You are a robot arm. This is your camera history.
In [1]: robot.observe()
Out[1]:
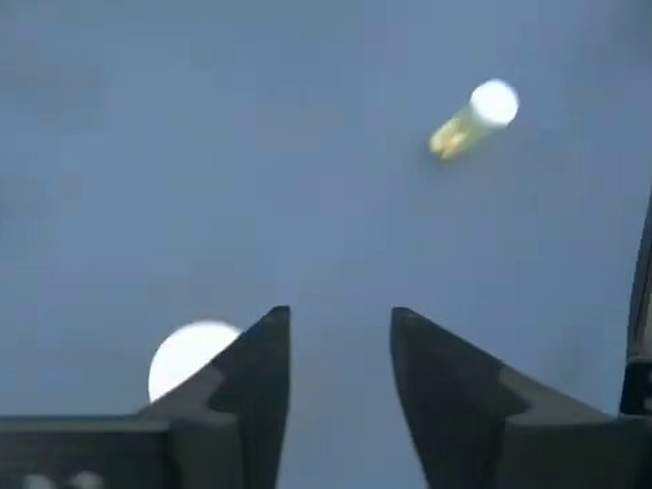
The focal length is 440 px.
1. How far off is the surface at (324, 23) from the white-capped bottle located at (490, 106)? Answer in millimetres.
133 mm
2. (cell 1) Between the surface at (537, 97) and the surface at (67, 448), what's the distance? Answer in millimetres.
398 mm
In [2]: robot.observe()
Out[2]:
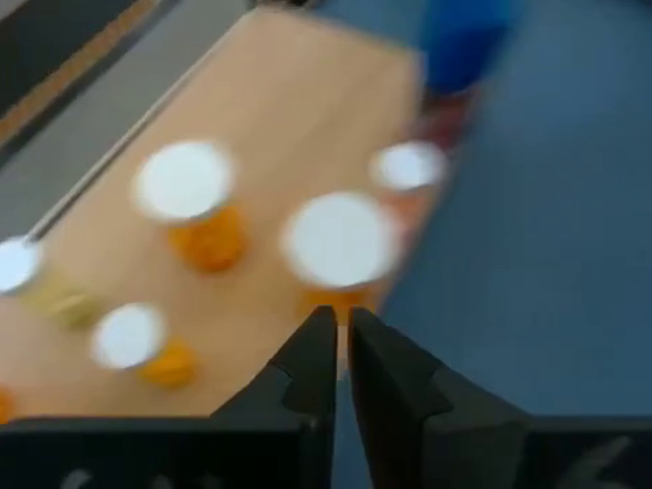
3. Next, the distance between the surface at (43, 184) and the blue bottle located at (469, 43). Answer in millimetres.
1489 mm
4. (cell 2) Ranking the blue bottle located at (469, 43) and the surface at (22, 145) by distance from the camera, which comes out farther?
the surface at (22, 145)
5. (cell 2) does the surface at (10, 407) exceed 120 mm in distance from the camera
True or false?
true
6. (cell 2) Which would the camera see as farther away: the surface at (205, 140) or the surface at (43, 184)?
the surface at (43, 184)
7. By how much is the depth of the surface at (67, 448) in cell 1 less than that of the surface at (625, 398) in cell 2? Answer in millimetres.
228 mm
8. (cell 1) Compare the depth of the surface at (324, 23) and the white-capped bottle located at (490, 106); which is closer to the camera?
the white-capped bottle located at (490, 106)
